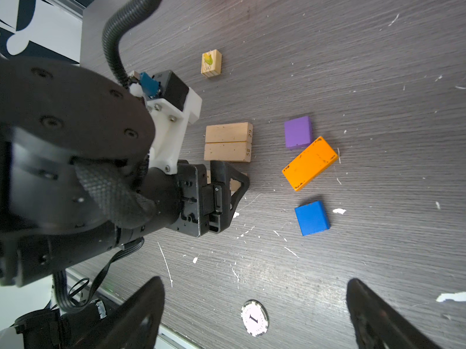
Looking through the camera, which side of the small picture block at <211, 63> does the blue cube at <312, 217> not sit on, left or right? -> Left
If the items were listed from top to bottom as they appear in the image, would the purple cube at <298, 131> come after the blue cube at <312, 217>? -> No
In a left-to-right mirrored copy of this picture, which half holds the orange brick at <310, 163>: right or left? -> Left
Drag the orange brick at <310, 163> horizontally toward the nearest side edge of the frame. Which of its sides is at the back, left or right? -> Left
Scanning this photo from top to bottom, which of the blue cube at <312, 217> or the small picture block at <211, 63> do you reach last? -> The blue cube
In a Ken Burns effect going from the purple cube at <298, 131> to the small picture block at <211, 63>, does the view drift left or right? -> Left
